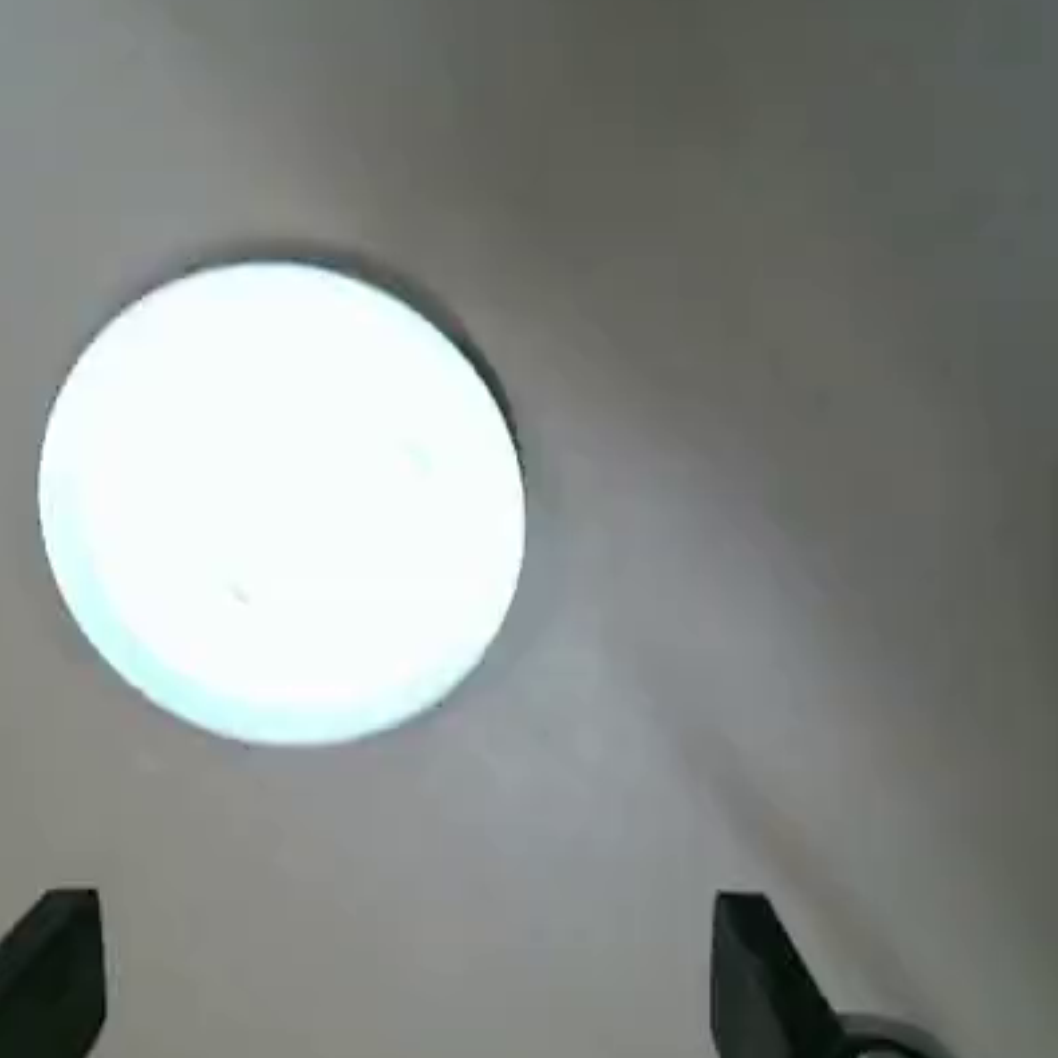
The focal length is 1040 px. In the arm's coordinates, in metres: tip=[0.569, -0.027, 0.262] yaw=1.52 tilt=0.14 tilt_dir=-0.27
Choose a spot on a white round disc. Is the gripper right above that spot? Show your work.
White round disc: pixel (282, 475)
Going straight down, the gripper lands at: (477, 534)
Offset right in the picture ≈ -0.076 m
Offset up in the picture ≈ 0.022 m
Picture right, in the arm's axes = (cos(yaw), sin(yaw)) = (cos(1.52), sin(1.52)) = (0.051, 0.999)
Picture up, in the arm's axes = (-sin(yaw), cos(yaw)) = (-0.999, 0.051)
Move = offset right × picture right + offset up × picture up = -0.076 × (0.051, 0.999) + 0.022 × (-0.999, 0.051) = (-0.026, -0.075) m
Goal = tip + move = (0.569, -0.027) + (-0.026, -0.075) = (0.543, -0.102) m
Distance to move = √((-0.026)² + (-0.075)²) = 0.079 m
Lined up (within 0.02 m)? 0.079 ≥ 0.02, so no
